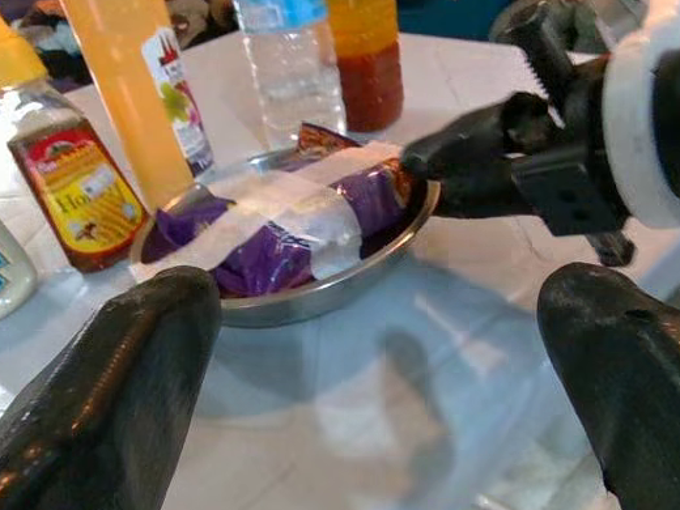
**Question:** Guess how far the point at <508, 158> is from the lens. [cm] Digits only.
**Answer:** 21.0

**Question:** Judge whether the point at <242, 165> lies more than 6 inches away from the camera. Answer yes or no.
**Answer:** yes

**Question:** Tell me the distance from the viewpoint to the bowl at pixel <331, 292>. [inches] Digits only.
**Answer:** 9.3

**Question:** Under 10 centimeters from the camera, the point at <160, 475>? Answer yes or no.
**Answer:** yes

